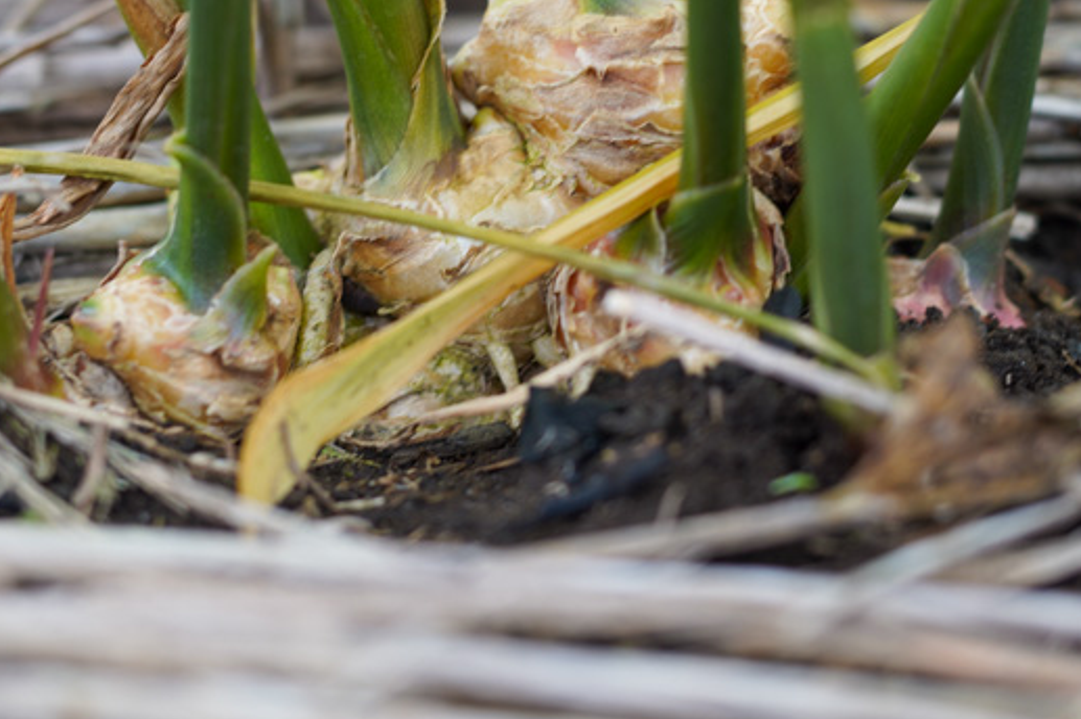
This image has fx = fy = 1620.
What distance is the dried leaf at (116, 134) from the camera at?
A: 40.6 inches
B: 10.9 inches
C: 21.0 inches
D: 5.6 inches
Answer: B: 10.9 inches
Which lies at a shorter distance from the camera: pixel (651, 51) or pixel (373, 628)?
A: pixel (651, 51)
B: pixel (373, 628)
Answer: B: pixel (373, 628)
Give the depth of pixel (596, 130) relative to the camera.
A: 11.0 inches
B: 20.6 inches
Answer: A: 11.0 inches
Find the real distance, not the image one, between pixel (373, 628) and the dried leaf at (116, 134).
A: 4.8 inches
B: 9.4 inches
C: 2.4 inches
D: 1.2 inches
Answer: A: 4.8 inches
